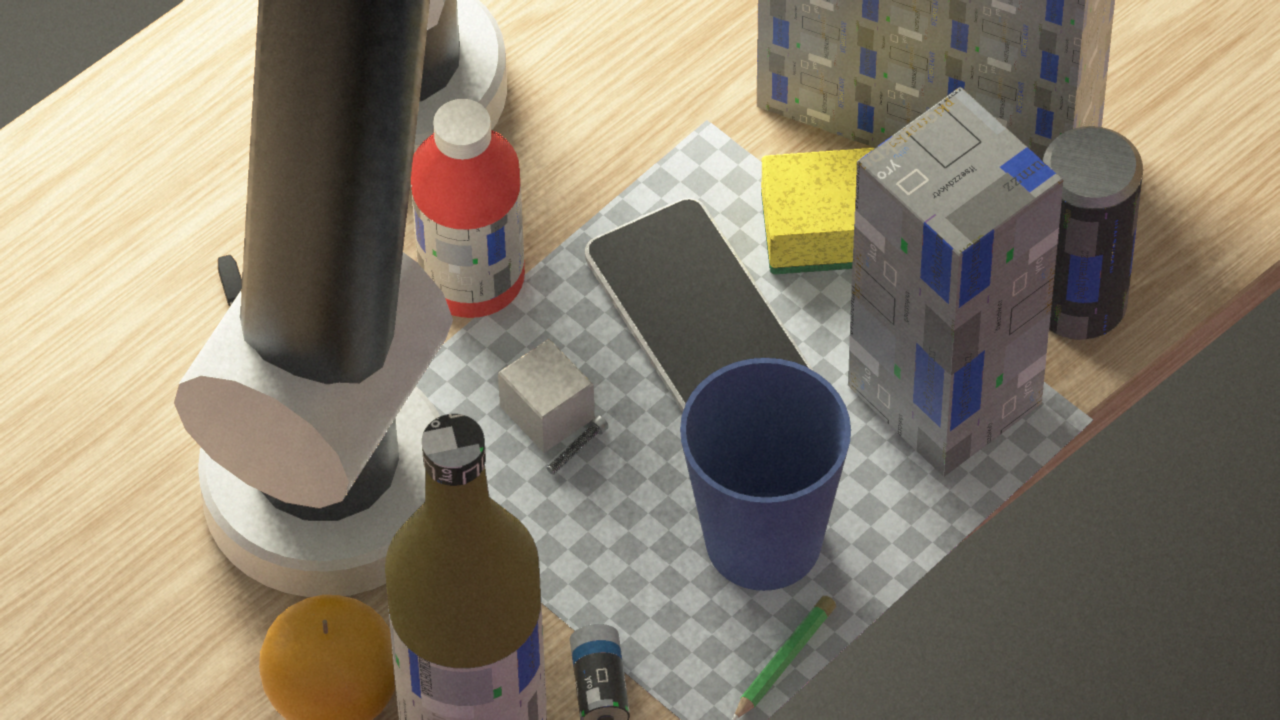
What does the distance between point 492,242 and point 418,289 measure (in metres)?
0.137

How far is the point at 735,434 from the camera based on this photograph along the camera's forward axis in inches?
113.03

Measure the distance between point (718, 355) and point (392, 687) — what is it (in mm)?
280

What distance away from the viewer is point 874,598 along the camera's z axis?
288.2 cm

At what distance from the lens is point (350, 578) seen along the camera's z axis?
2.867 meters

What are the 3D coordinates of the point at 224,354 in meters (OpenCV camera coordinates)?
(-0.211, -0.003, 2.764)

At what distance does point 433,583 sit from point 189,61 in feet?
1.761

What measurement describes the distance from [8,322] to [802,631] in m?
0.477

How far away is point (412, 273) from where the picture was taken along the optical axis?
110.01 inches

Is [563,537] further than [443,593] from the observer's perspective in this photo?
Yes

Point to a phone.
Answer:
(687,296)

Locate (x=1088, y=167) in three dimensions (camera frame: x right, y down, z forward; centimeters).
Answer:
(23.6, -10.1, 287.0)

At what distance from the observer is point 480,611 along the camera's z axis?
8.706 ft

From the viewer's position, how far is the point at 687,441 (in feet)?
9.219

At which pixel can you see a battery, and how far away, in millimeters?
(599, 673), 2828 millimeters

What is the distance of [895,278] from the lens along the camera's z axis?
2823 mm

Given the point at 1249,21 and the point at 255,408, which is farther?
the point at 1249,21

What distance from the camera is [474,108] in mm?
2882
